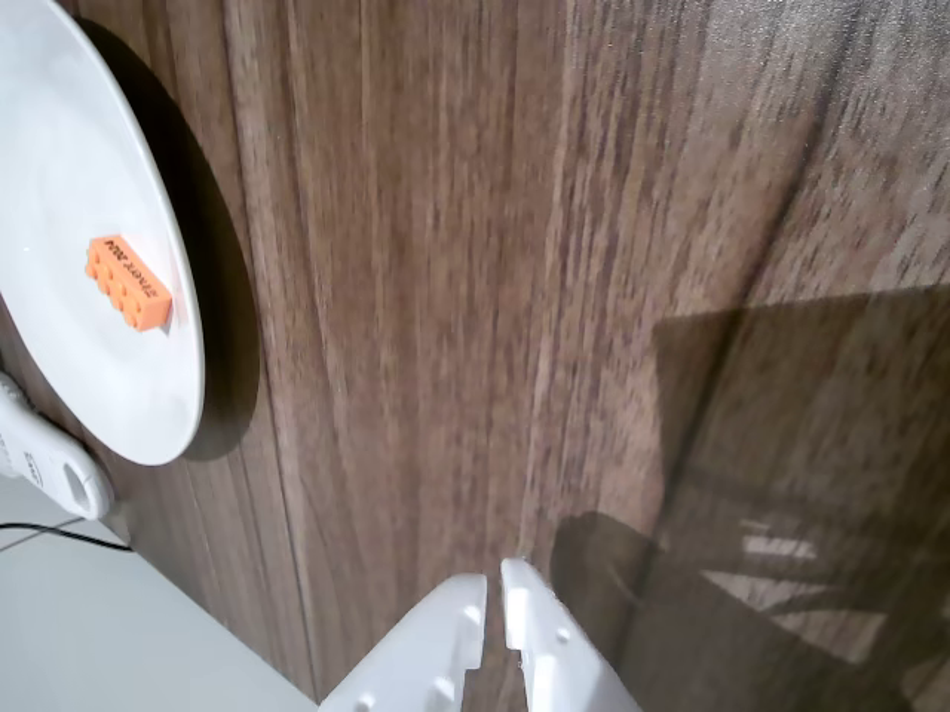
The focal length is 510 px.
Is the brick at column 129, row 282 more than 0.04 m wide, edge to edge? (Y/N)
N.
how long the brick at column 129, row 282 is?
Around 0.042 m.
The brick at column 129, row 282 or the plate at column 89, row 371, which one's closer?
The brick.
